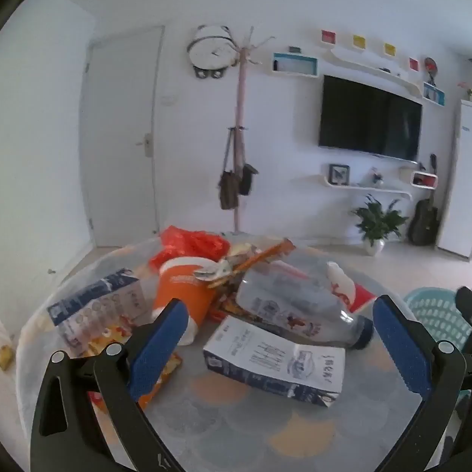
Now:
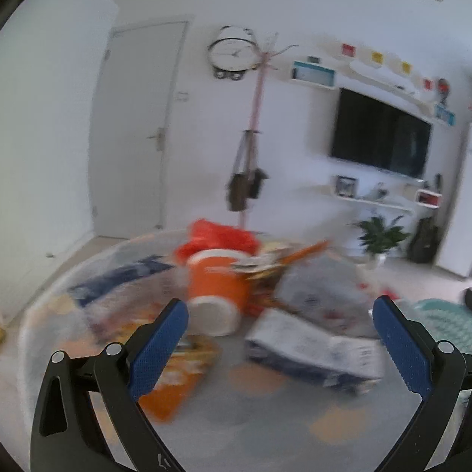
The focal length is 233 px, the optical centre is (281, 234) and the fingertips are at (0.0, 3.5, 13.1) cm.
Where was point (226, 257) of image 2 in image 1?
[191, 264]
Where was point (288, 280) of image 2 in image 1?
[246, 287]
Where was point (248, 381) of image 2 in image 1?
[209, 391]
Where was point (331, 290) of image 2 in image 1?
[292, 296]
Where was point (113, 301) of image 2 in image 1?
[86, 317]
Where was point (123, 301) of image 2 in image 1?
[95, 316]
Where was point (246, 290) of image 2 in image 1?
[212, 298]
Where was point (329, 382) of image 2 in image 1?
[290, 393]
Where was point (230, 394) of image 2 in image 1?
[191, 402]
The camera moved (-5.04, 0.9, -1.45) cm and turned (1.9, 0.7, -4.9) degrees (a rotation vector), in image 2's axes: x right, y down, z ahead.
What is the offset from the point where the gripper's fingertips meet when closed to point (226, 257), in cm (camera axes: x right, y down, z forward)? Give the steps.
Match in image 1: (191, 264)
Lens distortion: too large to triangulate
Depth ≈ 29.2 cm
Right of the camera ≈ -7.1 cm
Down from the camera ≈ 2.9 cm
From the fingertips = (right, down, depth) - fingertips = (-7.1, 2.9, 29.2) - (0.0, 3.5, 13.1) = (-7.1, -0.6, 16.1) cm
Is that point where the fingertips would close? no
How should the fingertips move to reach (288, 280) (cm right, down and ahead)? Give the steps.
Match in image 1: (246, 287)
Lens distortion: small
With the camera's turn undone = (246, 287) rotated by (-1.9, -0.7, 4.9) degrees = (238, 292)
Shift in x = 238 - 288 = -50 px
Pixels from centre = 238 - 281 = -43 px
Depth = (focal length * move right - pixels from centre * move ahead) / shift = (233 * (-5.04) - (-43) * (-1.45)) / (-50) = (-1174.32 - 62.35) / (-50) = -1236.67 / (-50) = 24.7 cm
Right of the camera = (x - centre x) * depth / focal length = (288 - 281) * 24.7 / 233 = 0.7 cm
Down from the camera = (y - centre y) * depth / focal length = (280 - 234) * 24.7 / 233 = 4.9 cm
From the fingertips = (right, down, depth) - fingertips = (0.7, 4.9, 24.7) - (0.0, 3.5, 13.1) = (0.7, 1.4, 11.6) cm
Is that point where the fingertips would close? no
